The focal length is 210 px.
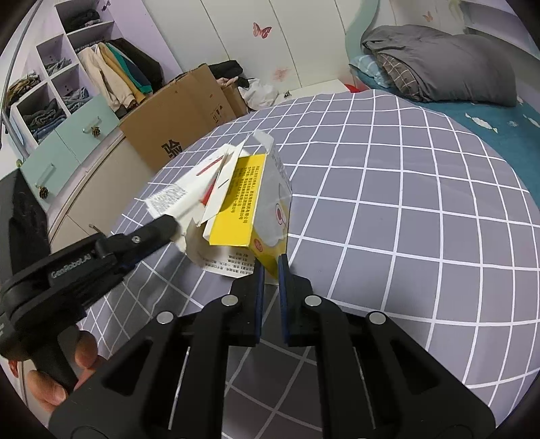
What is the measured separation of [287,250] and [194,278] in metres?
0.082

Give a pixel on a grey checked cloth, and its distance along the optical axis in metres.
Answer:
[422, 209], 0.120 metres

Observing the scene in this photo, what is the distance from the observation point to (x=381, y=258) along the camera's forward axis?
0.374 ft

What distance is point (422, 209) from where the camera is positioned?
0.121m

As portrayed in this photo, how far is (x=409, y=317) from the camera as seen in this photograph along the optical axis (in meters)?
0.084

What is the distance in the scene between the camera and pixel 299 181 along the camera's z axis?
18.7cm

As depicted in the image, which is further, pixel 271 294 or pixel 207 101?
pixel 207 101

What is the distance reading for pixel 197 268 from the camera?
0.164 m

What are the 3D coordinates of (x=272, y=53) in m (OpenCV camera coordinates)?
(0.011, -1.013, 1.096)

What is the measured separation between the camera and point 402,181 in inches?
5.60

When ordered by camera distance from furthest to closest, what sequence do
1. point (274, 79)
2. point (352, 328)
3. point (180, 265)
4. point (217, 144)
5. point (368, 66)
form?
point (274, 79) > point (368, 66) > point (217, 144) > point (180, 265) > point (352, 328)

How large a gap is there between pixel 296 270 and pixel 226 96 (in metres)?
1.172

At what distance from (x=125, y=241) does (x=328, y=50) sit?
1488mm

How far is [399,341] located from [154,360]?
0.264ft

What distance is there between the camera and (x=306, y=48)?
3.447 ft

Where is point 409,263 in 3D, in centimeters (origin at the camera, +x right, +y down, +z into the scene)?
(8.4, 3.4, 10.3)

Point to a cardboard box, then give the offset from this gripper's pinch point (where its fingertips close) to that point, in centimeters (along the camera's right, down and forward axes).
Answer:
(176,115), offset (-40.0, -42.5, 61.8)

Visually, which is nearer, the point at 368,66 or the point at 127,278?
the point at 127,278

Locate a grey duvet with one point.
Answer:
[439,71]

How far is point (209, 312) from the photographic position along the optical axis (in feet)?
0.228
